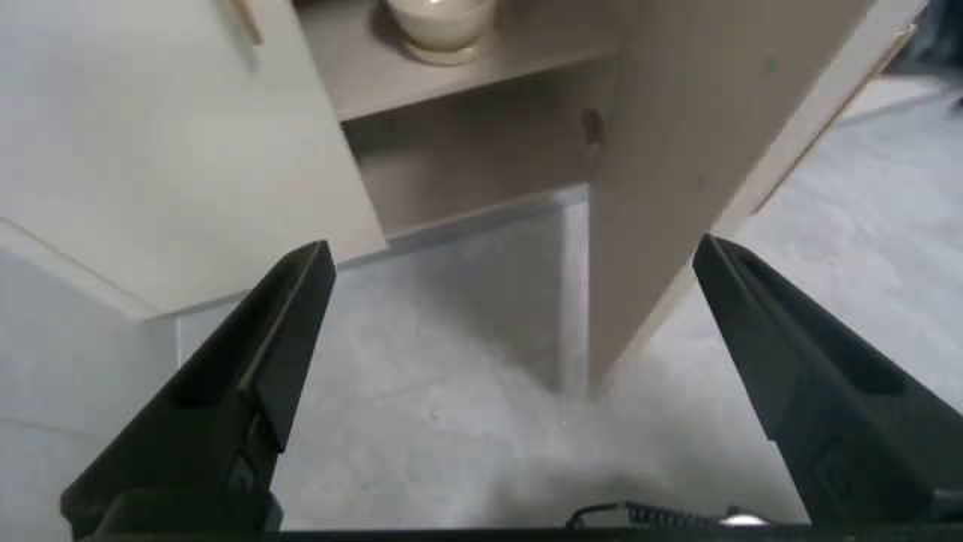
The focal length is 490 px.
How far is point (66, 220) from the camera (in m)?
0.58
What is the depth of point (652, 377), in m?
0.85
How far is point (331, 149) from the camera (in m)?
0.61
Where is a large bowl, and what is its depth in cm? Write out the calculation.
Pixel: (443, 24)
Endpoints: (399, 25), (491, 25)
Apparent size = 491 - 399 = 92 px
Actual size ~ 10.3 cm
Depth = focal length * actual size / apparent size = 490 * 10.3 / 92 = 54.9 cm
